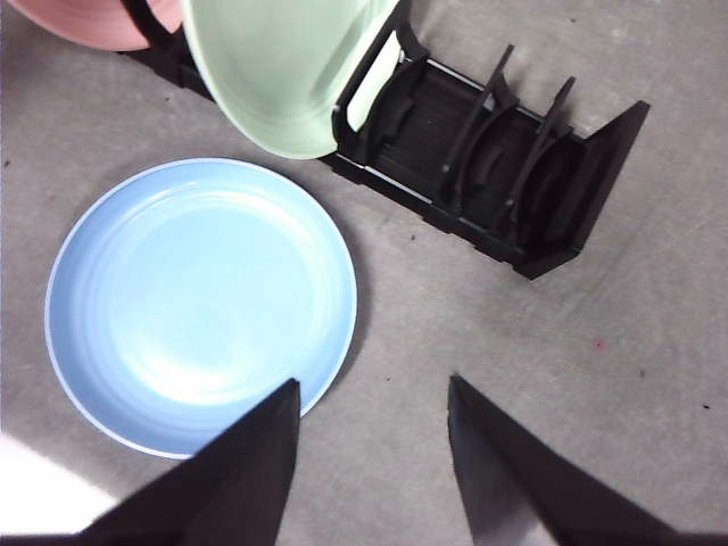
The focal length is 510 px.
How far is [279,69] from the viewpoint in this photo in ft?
1.113

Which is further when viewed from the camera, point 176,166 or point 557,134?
point 557,134

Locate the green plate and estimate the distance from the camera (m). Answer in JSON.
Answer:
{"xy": [286, 68], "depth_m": 0.343}

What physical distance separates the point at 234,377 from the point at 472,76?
0.986 feet

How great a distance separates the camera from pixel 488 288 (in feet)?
1.261

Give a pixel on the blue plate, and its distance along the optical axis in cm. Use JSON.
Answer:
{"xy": [199, 300], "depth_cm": 36.2}

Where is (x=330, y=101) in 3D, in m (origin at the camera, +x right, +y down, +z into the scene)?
(-0.031, -0.124, 0.376)

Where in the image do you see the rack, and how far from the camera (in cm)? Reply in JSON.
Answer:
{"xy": [489, 159], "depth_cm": 39.1}

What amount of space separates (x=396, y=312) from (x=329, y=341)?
2.20 inches

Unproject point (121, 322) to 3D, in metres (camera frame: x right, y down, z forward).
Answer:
(-0.173, 0.035, 0.354)

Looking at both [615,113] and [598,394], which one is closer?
[598,394]

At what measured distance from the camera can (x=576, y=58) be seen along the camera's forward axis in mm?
433

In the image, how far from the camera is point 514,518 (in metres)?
0.079

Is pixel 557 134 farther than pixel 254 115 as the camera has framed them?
Yes

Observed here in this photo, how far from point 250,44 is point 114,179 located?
0.498 feet

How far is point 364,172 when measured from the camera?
0.379 m

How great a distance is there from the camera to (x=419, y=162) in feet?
1.297

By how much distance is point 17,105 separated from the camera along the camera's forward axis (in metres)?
0.385

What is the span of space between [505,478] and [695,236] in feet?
1.327

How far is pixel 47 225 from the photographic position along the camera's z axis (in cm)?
36.9
